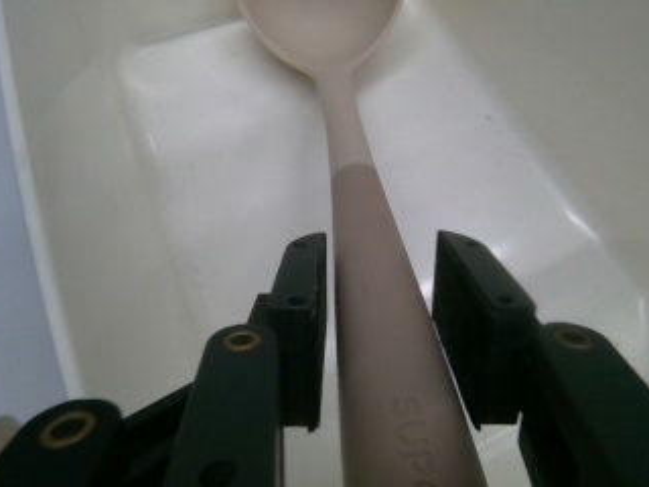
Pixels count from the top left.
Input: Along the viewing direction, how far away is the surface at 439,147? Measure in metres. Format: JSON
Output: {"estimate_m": 0.220}
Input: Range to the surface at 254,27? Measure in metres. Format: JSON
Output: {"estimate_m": 0.225}
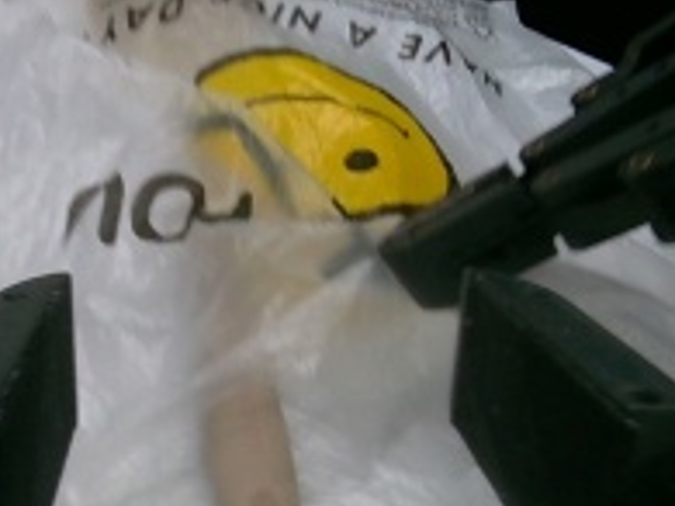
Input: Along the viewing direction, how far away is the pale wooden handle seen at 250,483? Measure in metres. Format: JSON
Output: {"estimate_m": 0.201}
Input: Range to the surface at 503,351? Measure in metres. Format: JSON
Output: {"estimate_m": 0.094}
